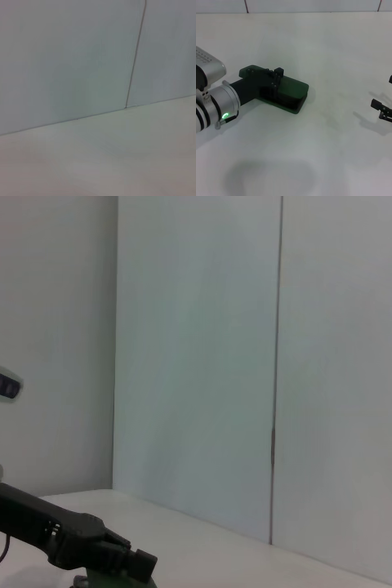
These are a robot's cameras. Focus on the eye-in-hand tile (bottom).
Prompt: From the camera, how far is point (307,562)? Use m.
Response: roughly 0.614 m

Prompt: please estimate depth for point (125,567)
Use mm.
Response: roughly 421 mm

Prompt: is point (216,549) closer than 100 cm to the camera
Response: yes

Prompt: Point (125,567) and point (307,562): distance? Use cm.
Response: roughly 28.1 cm

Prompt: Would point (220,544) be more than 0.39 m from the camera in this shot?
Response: yes

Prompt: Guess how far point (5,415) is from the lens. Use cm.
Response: roughly 84.0 cm

